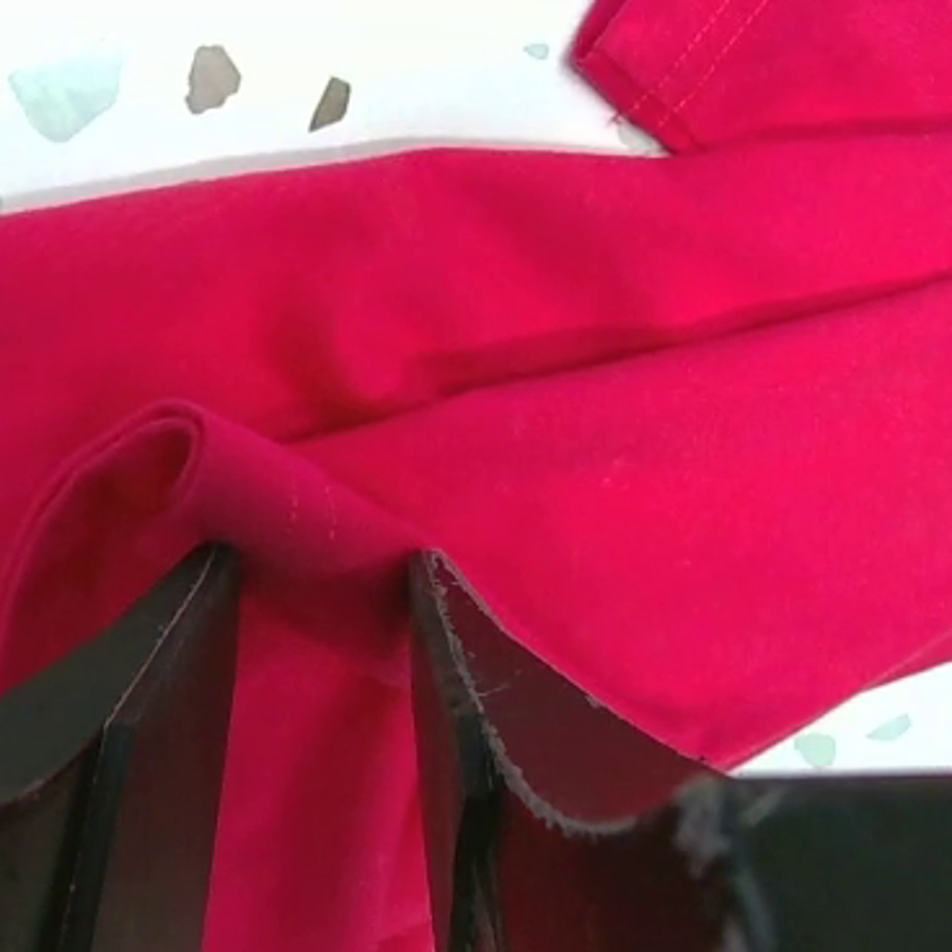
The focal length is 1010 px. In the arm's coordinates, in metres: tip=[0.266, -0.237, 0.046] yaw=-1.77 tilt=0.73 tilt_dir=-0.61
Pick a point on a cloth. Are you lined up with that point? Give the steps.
Cloth: at (782, 417)
Going straight down, the gripper lands at: (315, 563)
Error right in the picture ~ 0.102 m
Error up in the picture ~ 0.012 m
Picture right, in the arm's axes = (cos(yaw), sin(yaw)) = (cos(-1.77), sin(-1.77)) = (-0.198, -0.980)
Picture up, in the arm's axes = (-sin(yaw), cos(yaw)) = (0.980, -0.198)
Move = error right * picture right + error up * picture up = 0.102 * (-0.198, -0.980) + 0.012 * (0.980, -0.198) = (-0.008, -0.102) m
Target = tip + move = (0.266, -0.237) + (-0.008, -0.102) = (0.258, -0.339) m
Length of the move = sqrt((-0.008)**2 + (-0.102)**2) = 0.102 m
Lined up (within 0.02 m)? 0.102 >= 0.02, so no
